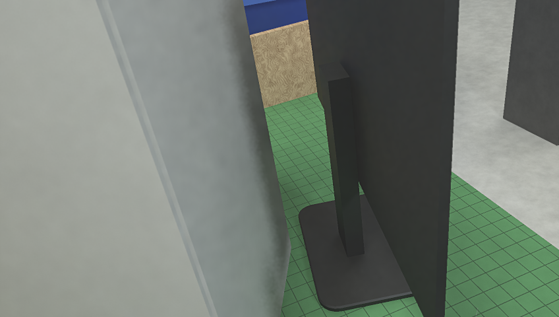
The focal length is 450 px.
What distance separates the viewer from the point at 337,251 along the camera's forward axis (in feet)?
2.151

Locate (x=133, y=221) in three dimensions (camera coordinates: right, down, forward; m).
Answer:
(-0.101, 0.043, 0.311)

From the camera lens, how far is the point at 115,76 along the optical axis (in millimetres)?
252

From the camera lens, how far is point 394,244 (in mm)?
456

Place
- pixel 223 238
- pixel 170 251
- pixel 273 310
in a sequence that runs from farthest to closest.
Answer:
pixel 273 310, pixel 223 238, pixel 170 251

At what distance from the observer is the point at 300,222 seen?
2.383 ft

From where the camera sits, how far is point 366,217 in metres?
0.709

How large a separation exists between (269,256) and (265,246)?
26 millimetres

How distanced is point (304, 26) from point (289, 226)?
54.4cm

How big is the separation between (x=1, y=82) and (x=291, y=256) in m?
0.489

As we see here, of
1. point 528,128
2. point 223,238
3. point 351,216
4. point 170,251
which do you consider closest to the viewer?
point 170,251

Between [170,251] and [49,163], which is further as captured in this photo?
[170,251]

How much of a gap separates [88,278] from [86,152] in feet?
0.396

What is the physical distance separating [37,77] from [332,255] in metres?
0.484

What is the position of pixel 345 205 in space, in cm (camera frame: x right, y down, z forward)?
(8.7, 6.2, 59.5)

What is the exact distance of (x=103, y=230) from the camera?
320 millimetres

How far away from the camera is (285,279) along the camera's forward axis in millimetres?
633

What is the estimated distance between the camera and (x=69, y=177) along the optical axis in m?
0.298

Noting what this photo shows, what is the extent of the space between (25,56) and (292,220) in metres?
0.544

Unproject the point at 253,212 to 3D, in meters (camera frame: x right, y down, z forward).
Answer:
(-0.028, 0.059, 0.490)

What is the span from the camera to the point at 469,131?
2.053 metres

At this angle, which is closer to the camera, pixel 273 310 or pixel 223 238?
pixel 223 238
